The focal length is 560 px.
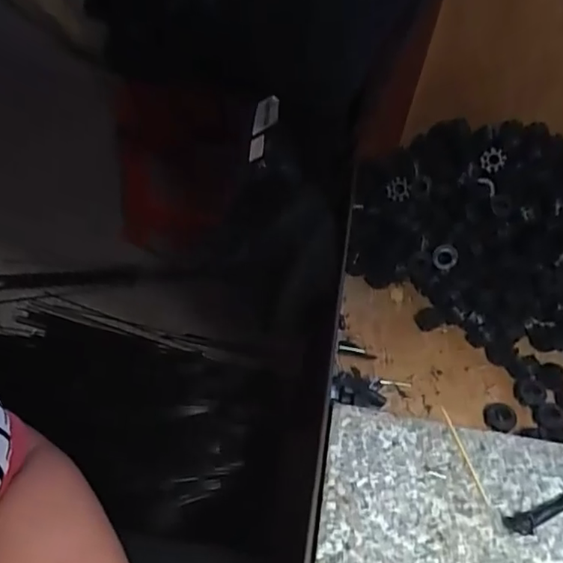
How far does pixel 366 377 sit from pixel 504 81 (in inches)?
10.00

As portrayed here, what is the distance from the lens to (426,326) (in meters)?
0.42

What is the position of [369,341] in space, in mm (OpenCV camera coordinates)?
(64, 44, 408)

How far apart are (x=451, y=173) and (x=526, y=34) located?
108 mm

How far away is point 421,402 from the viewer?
388 mm

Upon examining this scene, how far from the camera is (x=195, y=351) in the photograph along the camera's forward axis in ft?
4.24

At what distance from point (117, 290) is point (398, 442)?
3.894 ft

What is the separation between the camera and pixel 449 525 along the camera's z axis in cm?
31.4

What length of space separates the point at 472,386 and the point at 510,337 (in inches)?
1.96

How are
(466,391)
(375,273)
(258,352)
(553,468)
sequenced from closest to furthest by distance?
1. (553,468)
2. (466,391)
3. (375,273)
4. (258,352)

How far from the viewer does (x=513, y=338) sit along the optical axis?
1.358 ft

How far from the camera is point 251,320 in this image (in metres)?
1.28

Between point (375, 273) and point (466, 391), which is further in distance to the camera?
point (375, 273)

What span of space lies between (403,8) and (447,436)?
9.61 inches

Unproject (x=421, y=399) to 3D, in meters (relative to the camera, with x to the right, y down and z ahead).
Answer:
(0.096, 0.081, 0.389)

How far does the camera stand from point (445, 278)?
43.8cm

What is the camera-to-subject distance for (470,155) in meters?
0.46

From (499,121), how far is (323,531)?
1.133 feet

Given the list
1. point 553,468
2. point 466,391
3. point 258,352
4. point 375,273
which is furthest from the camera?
point 258,352

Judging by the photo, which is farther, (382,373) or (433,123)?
(433,123)

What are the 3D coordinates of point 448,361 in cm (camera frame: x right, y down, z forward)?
(12.0, 5.8, 40.8)

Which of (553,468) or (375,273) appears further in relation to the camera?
(375,273)

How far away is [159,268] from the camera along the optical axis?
143.6cm
